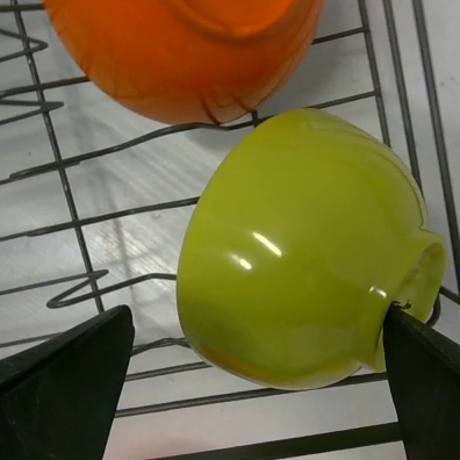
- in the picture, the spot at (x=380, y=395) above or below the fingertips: below
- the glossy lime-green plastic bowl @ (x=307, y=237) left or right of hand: right
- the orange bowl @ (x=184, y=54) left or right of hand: left
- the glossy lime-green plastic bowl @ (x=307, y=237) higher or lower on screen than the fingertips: higher
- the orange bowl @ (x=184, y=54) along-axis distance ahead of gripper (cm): 7.0
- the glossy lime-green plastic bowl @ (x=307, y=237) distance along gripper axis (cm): 0.8
